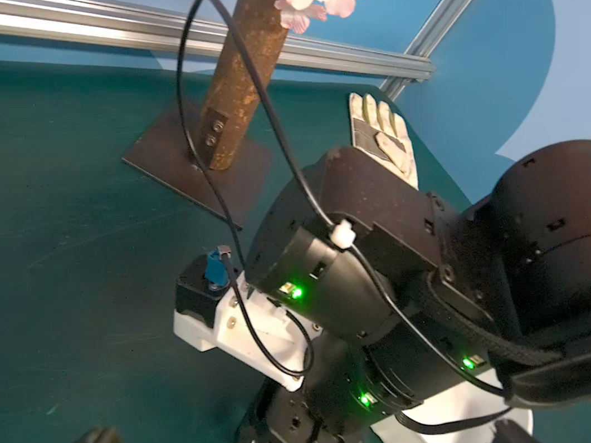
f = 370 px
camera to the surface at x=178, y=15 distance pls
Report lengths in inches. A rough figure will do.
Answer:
Roughly 16 inches
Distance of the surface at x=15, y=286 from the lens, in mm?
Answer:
Roughly 279 millimetres
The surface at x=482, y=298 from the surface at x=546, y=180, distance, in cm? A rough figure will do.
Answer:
Roughly 6 centimetres
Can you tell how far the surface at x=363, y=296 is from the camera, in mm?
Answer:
Roughly 153 millimetres
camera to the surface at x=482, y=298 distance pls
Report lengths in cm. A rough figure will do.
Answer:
Roughly 15 centimetres
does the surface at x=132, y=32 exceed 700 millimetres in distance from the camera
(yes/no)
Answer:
No
